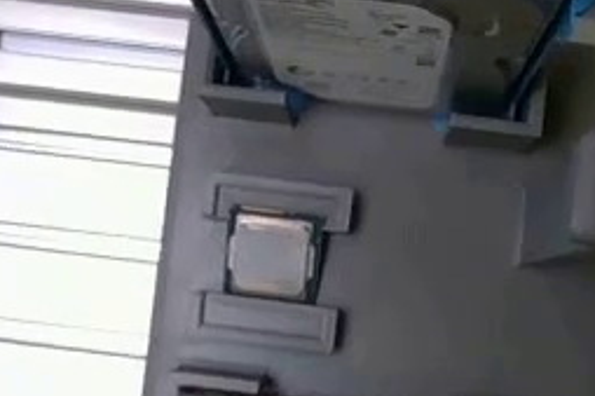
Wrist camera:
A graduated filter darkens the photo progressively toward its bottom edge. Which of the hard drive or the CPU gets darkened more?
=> the CPU
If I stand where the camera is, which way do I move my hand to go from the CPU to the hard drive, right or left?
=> right
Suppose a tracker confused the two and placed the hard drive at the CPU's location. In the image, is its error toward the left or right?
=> left
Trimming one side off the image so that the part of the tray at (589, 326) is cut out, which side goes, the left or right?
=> right
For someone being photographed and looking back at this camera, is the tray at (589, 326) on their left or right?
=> left
